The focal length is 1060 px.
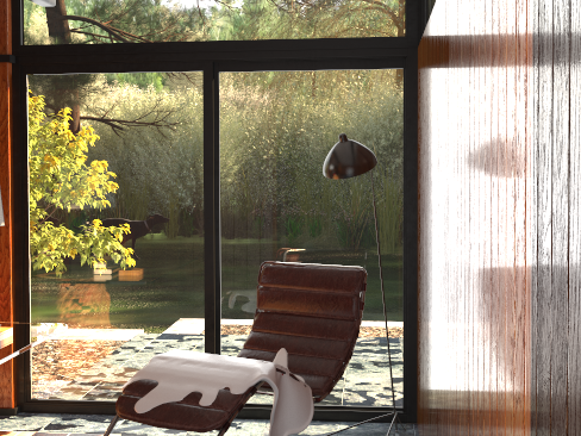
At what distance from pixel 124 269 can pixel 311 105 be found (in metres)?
1.35

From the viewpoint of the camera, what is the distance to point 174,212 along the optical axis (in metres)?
5.68

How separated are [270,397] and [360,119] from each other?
61.8 inches

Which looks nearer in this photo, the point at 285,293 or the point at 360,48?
the point at 285,293

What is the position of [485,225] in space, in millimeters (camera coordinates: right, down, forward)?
(401, 16, 2212)

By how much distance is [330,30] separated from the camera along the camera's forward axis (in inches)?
219

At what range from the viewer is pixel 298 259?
18.7 feet

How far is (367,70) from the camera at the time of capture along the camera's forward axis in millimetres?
5612

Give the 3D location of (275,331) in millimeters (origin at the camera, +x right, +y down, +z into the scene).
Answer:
(-74, 549, 5115)

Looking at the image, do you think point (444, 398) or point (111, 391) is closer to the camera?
point (444, 398)

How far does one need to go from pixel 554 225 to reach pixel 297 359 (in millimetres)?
3632

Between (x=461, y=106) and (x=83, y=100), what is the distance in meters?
3.31

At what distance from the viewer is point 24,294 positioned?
5.76 meters

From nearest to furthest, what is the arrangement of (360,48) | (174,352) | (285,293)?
(174,352), (285,293), (360,48)

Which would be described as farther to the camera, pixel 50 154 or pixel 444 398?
pixel 50 154

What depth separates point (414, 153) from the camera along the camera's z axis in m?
5.55

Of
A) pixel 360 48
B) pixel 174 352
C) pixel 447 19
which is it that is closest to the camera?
pixel 447 19

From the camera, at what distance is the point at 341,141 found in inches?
195

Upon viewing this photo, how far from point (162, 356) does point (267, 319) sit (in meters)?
0.77

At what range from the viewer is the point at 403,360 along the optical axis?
567 cm

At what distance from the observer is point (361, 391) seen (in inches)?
224

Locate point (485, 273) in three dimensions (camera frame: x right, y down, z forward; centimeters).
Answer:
(40, 11, 221)

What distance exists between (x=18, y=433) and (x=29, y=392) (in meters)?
0.47
